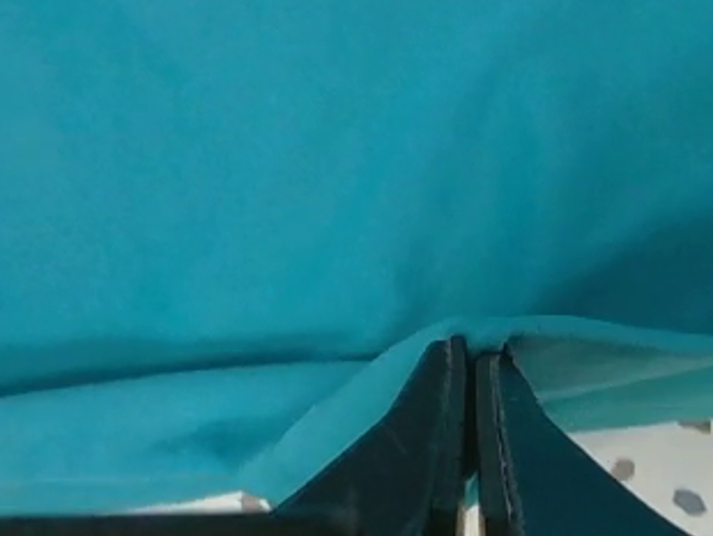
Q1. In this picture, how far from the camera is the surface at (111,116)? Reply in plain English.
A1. 0.301 m.

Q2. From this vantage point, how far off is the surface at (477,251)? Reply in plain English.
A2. It's roughly 0.252 m from the lens.

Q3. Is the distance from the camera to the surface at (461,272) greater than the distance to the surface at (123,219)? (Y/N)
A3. N

